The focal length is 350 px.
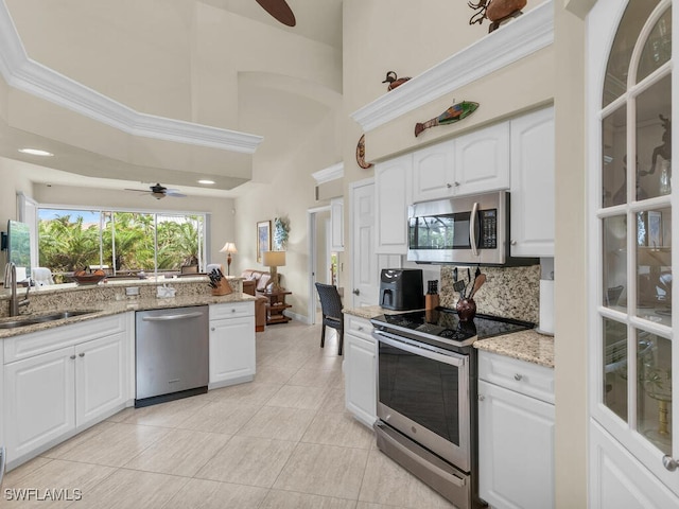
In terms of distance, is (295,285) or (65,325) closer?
(65,325)

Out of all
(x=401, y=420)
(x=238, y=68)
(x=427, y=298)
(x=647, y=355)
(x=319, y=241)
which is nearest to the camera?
(x=647, y=355)

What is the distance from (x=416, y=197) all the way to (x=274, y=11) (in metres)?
1.63

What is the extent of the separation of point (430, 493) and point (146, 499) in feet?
5.28

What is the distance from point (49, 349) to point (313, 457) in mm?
1995

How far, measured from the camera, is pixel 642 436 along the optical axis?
100 cm

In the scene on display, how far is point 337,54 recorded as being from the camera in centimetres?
466

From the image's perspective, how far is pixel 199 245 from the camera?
9.87 meters

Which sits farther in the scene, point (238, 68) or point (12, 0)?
point (238, 68)

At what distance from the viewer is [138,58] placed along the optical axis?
3367 millimetres

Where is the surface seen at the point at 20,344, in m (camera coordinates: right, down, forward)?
(-2.09, 0.59, 2.32)

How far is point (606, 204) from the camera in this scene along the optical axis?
3.80ft

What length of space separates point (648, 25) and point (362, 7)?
3331mm

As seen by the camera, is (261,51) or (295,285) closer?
(261,51)

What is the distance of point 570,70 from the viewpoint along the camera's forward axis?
1.33 meters

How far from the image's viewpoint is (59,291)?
10.5 ft

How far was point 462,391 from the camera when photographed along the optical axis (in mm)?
1859

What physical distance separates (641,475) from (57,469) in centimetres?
306

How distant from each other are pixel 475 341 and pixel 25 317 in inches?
131

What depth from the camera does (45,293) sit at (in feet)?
10.1

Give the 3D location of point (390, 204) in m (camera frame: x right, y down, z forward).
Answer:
(0.43, -0.42, 2.95)

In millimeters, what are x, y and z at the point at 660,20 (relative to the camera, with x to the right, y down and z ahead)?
(830, -605, 917)

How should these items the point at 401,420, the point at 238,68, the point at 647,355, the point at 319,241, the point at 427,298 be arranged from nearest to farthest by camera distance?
the point at 647,355
the point at 401,420
the point at 427,298
the point at 238,68
the point at 319,241
